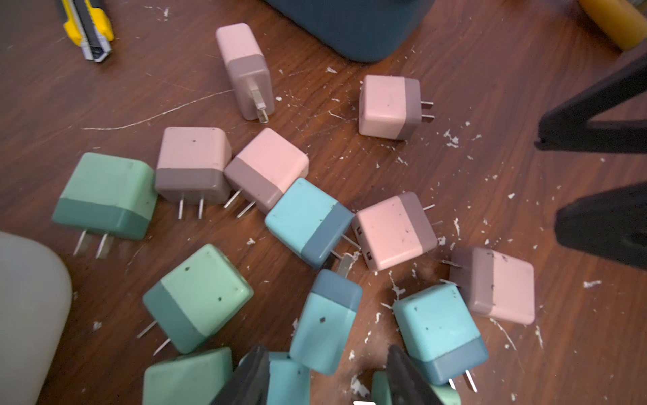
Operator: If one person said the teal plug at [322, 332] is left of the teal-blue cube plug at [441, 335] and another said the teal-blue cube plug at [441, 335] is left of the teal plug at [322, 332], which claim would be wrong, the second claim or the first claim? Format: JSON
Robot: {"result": "the second claim"}
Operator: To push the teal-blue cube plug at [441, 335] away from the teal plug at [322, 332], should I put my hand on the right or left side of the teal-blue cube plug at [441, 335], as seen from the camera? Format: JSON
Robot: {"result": "left"}
